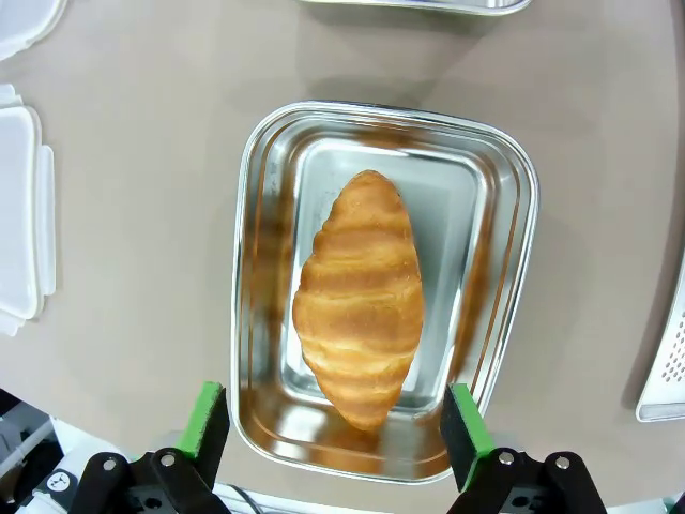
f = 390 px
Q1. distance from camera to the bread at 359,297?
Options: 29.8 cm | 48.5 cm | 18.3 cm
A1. 18.3 cm

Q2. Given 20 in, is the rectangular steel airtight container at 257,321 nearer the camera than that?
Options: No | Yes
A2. Yes

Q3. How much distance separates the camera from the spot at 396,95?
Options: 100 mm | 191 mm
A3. 191 mm

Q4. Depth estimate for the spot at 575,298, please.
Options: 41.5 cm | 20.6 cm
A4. 20.6 cm

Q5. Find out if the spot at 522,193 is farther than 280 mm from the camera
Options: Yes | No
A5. No

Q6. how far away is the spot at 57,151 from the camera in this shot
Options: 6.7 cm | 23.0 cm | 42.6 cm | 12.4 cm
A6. 23.0 cm

